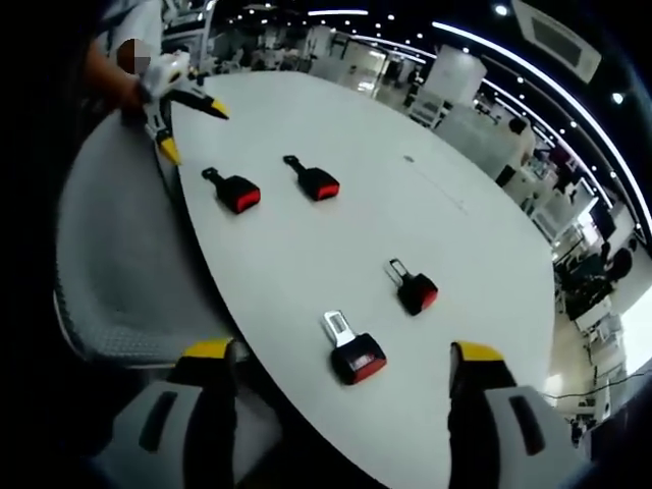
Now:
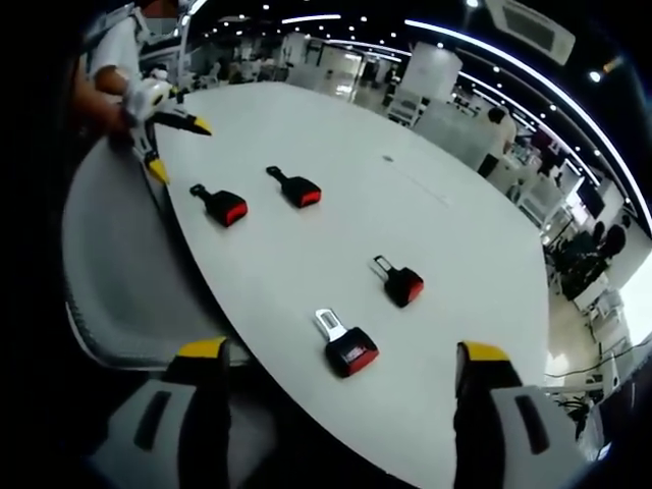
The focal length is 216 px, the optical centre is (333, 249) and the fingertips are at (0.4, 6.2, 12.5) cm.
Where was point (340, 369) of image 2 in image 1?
[345, 376]
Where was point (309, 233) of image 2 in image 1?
[323, 229]
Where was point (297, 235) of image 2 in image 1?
[311, 230]
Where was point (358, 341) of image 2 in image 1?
[366, 348]
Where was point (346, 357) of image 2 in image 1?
[353, 364]
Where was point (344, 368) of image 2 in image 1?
[350, 375]
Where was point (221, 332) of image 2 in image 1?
[224, 329]
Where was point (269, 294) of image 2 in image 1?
[277, 291]
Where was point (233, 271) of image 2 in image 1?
[241, 263]
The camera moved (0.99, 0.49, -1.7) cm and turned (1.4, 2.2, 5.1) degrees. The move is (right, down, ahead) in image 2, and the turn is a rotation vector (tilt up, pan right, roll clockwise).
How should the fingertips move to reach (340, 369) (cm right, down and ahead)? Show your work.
In image 1: (345, 376)
Lens distortion: too large to triangulate
Depth by eye ≈ 21.1 cm
Right of the camera ≈ 0.8 cm
Down from the camera ≈ 13.2 cm
From the fingertips = (right, down, depth) − fingertips = (0.8, 13.2, 21.1) − (0.4, 6.2, 12.5) = (0.4, 7.0, 8.6) cm
Is that point where the fingertips would close? no
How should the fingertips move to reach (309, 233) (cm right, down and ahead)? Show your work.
In image 1: (323, 229)
Lens distortion: small
Without the rotation = (323, 229) rotated by (-1.4, -2.2, -5.1) degrees = (313, 236)
Parallax in x = 313 − 309 = 4 px, too small to triangulate
Depth by eye ≈ 35.1 cm
Right of the camera = (x − centre x) × depth ÷ focal length = (309 − 333) × 35.1 ÷ 216 = -3.9 cm
Down from the camera = (y − centre y) × depth ÷ focal length = (233 − 249) × 35.1 ÷ 216 = -2.6 cm
From the fingertips = (right, down, depth) − fingertips = (-3.9, -2.6, 35.1) − (0.4, 6.2, 12.5) = (-4.3, -8.8, 22.6) cm
Is that point where the fingertips would close? no
